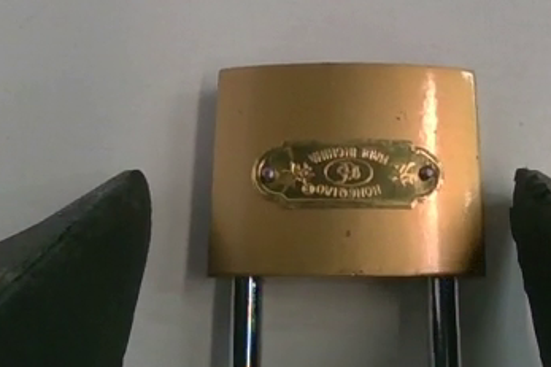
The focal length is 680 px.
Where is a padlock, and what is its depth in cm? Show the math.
Location: (346, 137)
Edges: (211, 274), (475, 274)
Size in the image = 475 - 211 = 264 px
Real size ≈ 5.3 cm
Distance = focal length * real size / size in the image = 680 * 5.3 / 264 = 13.7 cm
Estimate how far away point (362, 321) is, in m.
0.146
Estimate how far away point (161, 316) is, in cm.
14.6
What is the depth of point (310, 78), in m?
0.146
